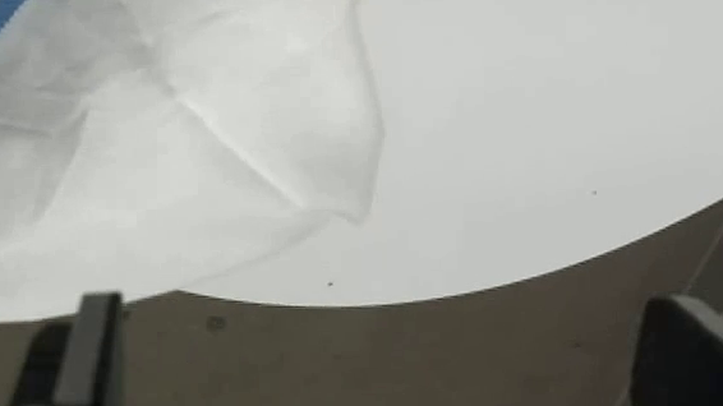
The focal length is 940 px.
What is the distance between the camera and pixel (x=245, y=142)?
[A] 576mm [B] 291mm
B
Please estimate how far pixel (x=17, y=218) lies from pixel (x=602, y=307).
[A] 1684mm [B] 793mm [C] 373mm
A
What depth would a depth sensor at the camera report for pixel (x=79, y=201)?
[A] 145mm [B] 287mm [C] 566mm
B
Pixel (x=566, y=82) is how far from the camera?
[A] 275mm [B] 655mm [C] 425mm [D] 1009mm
B
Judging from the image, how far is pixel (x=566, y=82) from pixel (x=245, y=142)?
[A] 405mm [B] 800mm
A
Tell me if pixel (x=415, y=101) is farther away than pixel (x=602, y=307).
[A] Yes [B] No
B
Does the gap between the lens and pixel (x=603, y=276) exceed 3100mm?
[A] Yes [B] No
B
